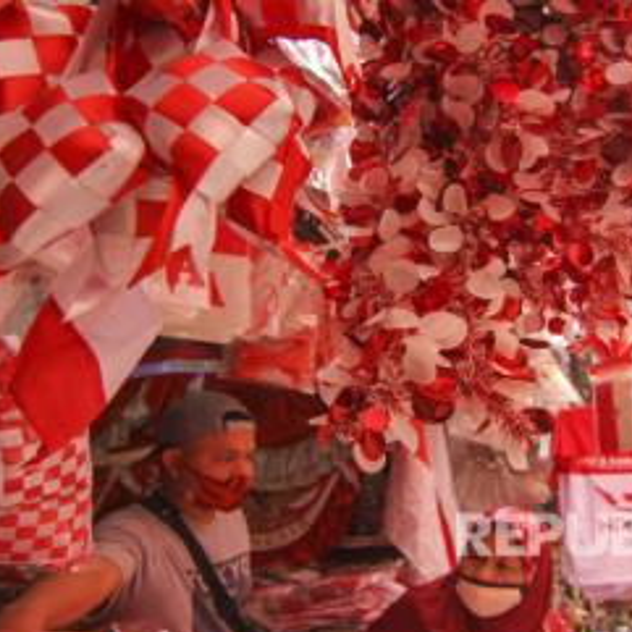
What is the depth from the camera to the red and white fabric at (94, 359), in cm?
59.4
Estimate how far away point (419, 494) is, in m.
1.954
